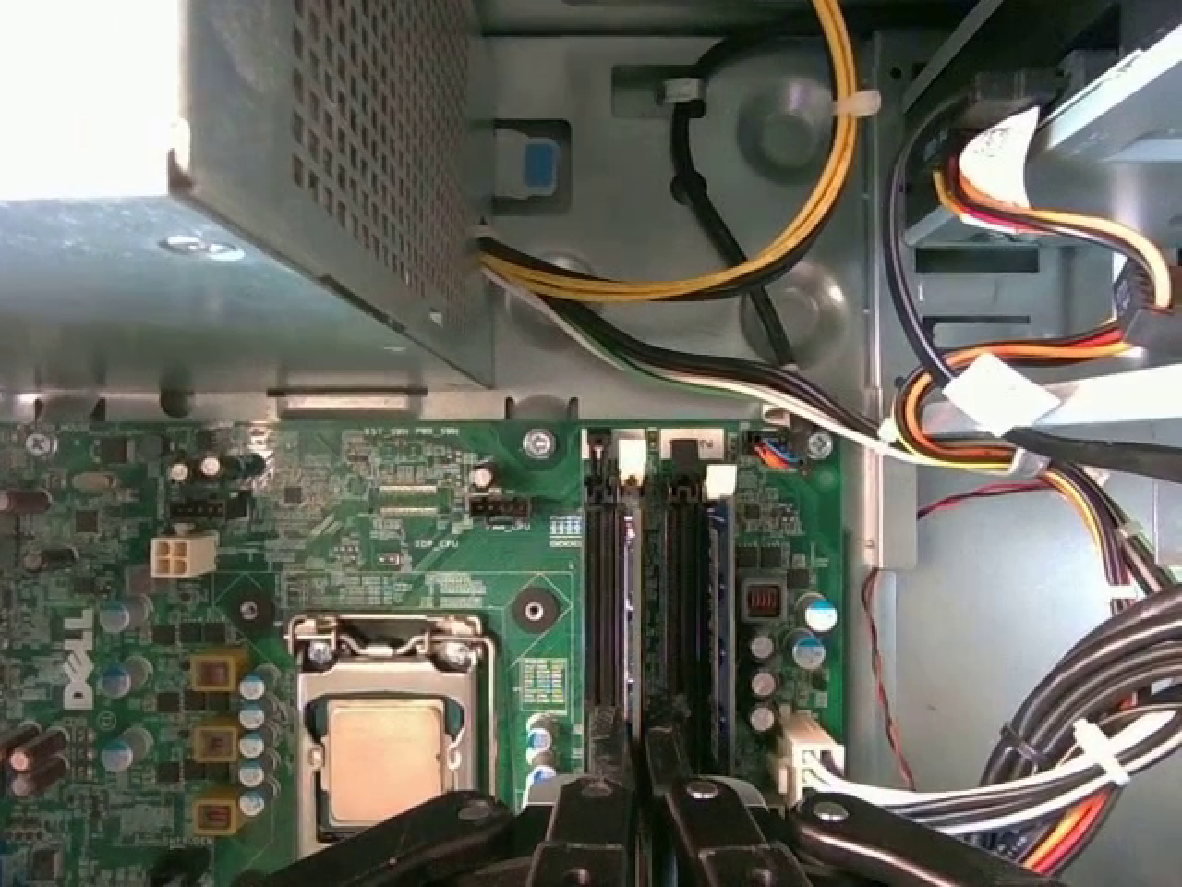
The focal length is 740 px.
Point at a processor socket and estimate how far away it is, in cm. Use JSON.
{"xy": [379, 749], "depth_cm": 18.5}
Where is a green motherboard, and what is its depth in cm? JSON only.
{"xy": [427, 501], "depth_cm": 19.2}
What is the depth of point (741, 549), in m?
0.19
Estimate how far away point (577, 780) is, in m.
0.12
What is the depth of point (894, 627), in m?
0.20
